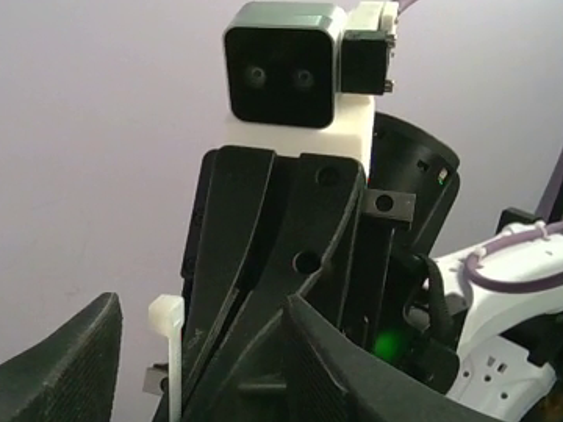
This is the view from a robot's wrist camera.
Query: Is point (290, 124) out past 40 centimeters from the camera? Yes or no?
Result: no
